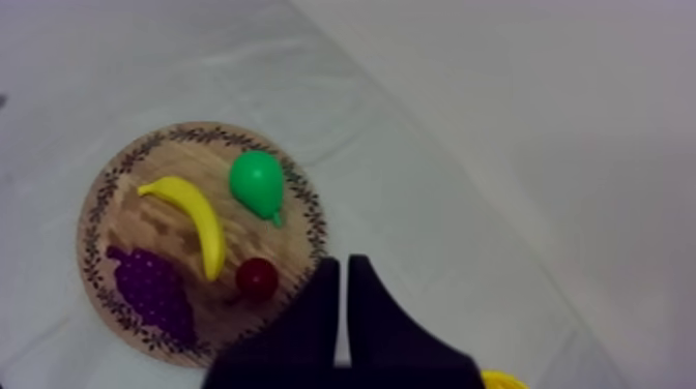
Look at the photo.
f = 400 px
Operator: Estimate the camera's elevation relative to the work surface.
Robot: Roughly 45.7 cm.
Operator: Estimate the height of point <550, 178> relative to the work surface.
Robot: Roughly 10.1 cm.
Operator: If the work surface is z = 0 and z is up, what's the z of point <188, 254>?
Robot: Roughly 0.0 cm.
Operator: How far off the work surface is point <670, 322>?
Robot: Roughly 13.1 cm.
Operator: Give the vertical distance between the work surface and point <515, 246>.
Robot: Roughly 0.0 cm.
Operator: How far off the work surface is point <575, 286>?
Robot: Roughly 2.5 cm.
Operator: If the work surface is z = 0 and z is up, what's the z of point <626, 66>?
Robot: Roughly 28.2 cm.
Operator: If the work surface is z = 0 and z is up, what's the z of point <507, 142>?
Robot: Roughly 8.3 cm.
